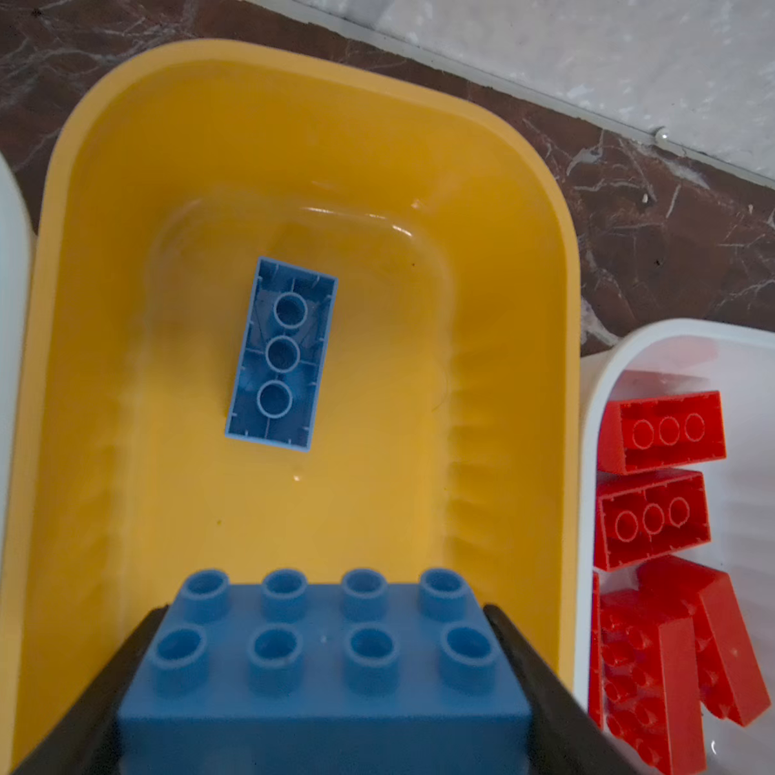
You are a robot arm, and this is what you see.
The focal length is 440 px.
To slide the red lego seen at column 666, row 431 away from the blue lego seen at column 356, row 676, which way do I push it, right or left, from the camera's view? Right.
Which edge should a side-to-side scan start from, left or right, if the blue lego seen at column 356, row 676 is meant to come ahead of the red lego seen at column 666, row 431? Left.
With the least rotation, the arm should get the yellow tub seen at column 231, row 154 off the edge of the image. Should the camera yaw left or right? Right.
